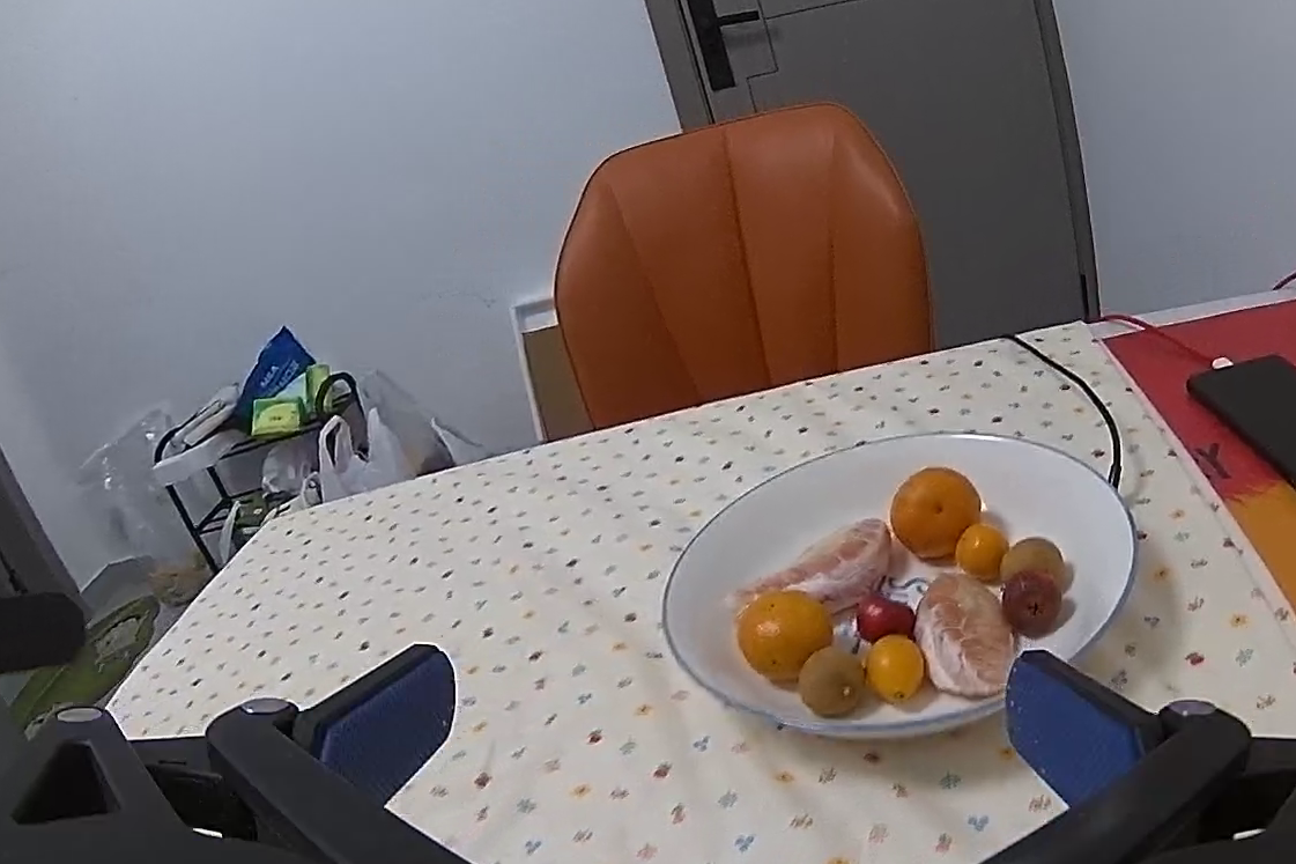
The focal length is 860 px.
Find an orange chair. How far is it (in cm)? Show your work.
Location: (743, 264)
Edge pixels: (553, 301), (917, 216)
Size in the image = sqrt((917 - 553)^2 + (301 - 216)^2) = 374 px
Real size ≈ 47.0 cm
Depth = focal length * real size / size in the image = 860 * 47.0 / 374 = 108.1 cm
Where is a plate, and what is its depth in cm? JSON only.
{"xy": [703, 576], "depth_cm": 40.5}
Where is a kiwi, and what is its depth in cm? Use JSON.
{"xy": [832, 680], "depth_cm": 32.6}
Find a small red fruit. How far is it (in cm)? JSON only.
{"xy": [885, 613], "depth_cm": 35.3}
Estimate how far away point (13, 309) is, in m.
2.046
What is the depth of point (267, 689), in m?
0.463
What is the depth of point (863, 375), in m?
0.645
